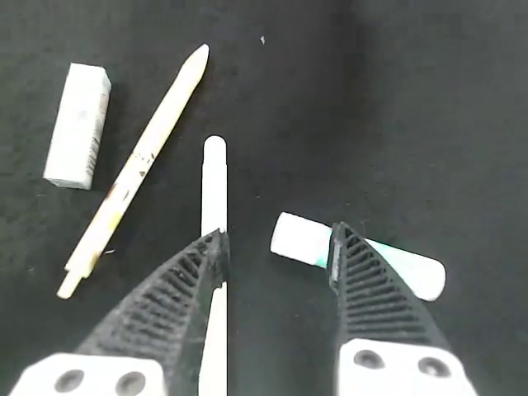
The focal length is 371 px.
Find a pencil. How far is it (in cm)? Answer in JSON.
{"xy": [140, 173], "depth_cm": 18.6}
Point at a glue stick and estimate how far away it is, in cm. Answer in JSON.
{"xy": [301, 238], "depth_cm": 18.1}
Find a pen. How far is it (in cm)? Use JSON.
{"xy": [215, 184], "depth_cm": 19.2}
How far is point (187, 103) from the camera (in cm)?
21.0
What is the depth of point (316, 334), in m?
0.18
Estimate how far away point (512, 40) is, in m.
0.25
